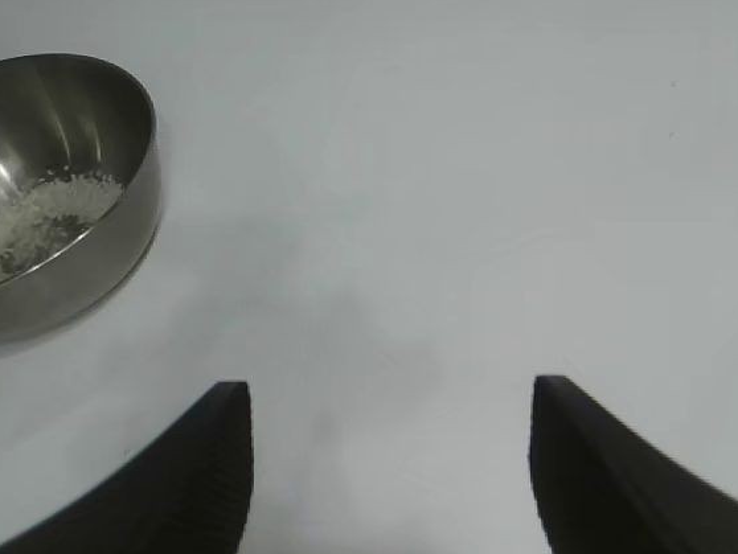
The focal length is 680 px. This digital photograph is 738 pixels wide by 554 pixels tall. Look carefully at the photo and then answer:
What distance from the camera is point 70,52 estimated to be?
540 mm

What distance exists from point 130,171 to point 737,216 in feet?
1.156

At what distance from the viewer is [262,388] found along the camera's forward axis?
326mm

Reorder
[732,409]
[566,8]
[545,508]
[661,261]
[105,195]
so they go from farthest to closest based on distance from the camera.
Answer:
[566,8]
[105,195]
[661,261]
[732,409]
[545,508]

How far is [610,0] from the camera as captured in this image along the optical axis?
21.21 inches

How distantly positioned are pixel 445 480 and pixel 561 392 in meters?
0.193

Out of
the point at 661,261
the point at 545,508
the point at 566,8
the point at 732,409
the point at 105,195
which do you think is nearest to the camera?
the point at 545,508

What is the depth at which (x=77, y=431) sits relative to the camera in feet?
1.042

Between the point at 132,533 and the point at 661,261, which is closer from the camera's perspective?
the point at 132,533

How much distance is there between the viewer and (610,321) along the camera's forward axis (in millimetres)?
337

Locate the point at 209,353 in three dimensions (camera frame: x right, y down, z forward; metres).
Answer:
(-0.079, 0.038, 0.341)

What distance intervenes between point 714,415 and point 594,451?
0.246 metres

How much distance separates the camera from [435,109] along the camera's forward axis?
1.509 ft

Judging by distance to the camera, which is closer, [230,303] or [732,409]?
[732,409]

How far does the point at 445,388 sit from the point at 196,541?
9.23 inches

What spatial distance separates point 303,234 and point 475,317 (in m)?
0.112

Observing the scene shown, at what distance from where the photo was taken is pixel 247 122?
1.521ft

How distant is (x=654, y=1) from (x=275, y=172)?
34.0 centimetres

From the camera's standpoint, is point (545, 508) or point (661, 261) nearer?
point (545, 508)

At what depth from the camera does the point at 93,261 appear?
0.321 m

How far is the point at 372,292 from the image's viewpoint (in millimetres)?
359

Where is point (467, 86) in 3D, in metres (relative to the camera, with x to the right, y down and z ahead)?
(0.070, -0.135, 0.475)

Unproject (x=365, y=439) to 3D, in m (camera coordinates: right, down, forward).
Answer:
(-0.001, 0.072, 0.305)
